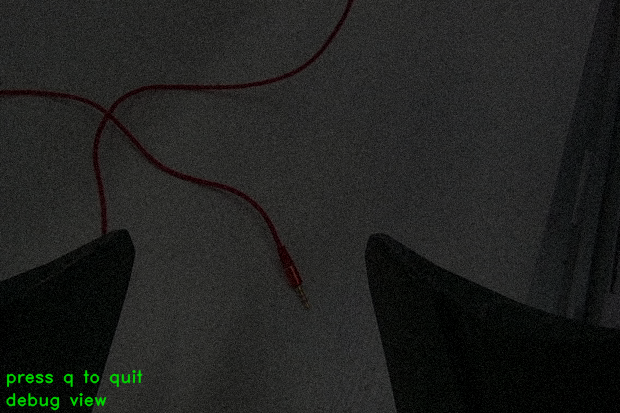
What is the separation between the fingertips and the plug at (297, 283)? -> The fingertips are 105mm from the plug at (297, 283).
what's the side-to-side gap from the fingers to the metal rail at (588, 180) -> Around 244mm to the right.
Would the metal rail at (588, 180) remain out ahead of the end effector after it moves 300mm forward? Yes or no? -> no
